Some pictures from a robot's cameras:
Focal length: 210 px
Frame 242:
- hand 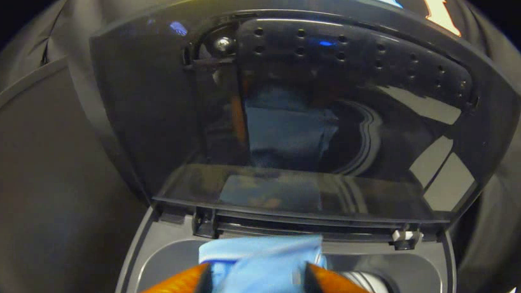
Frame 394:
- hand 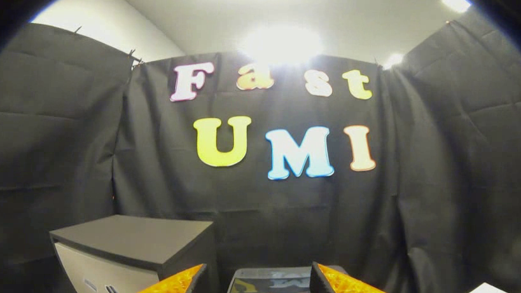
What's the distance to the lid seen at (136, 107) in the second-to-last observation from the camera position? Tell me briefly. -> About 150 millimeters from the camera.
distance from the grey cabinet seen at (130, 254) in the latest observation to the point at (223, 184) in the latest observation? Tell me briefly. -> Approximately 819 millimeters.
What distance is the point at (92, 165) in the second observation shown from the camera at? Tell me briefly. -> 823 millimeters from the camera.
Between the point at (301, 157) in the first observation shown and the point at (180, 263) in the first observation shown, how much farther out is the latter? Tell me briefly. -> Roughly 26 millimeters farther from the camera.
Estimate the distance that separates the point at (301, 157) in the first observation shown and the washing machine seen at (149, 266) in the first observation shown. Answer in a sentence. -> The distance is about 202 millimeters.
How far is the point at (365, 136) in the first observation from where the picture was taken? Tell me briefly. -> Around 136 millimeters.
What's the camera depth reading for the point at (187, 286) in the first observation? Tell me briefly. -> Roughly 87 millimeters.
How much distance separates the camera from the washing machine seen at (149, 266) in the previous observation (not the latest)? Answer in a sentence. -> The washing machine seen at (149, 266) in the previous observation (not the latest) sits about 164 millimeters away.
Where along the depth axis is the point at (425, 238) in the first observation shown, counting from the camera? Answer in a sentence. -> That's 166 millimeters.
